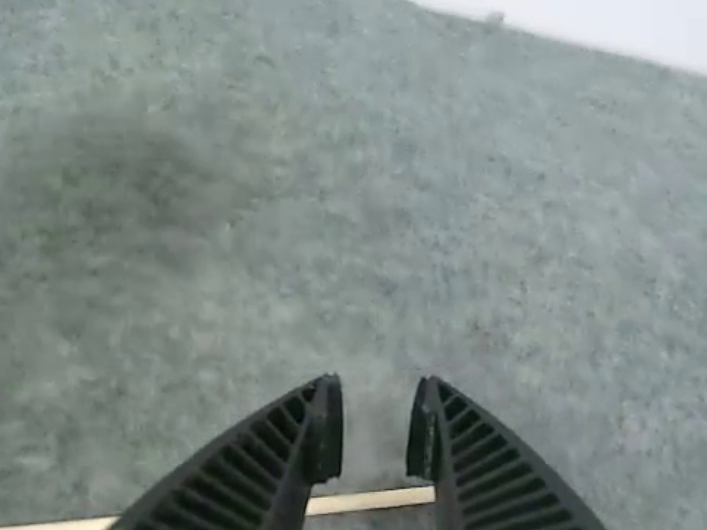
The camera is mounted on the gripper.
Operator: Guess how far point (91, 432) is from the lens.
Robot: ~0.223 m.
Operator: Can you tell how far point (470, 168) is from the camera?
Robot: ~0.329 m.
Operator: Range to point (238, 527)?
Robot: ~0.092 m.
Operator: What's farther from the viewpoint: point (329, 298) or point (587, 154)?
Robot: Point (587, 154).
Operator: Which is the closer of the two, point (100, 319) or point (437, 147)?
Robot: Point (100, 319).
